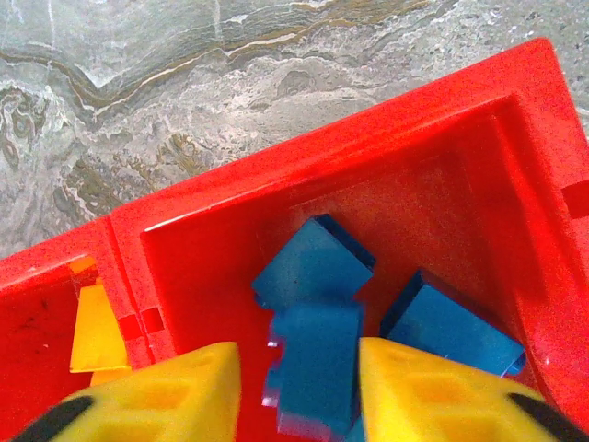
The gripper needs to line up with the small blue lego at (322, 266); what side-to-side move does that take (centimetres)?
About 0.9 cm to the right.
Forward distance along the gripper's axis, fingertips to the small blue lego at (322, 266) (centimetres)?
About 4.6 cm, forward only.
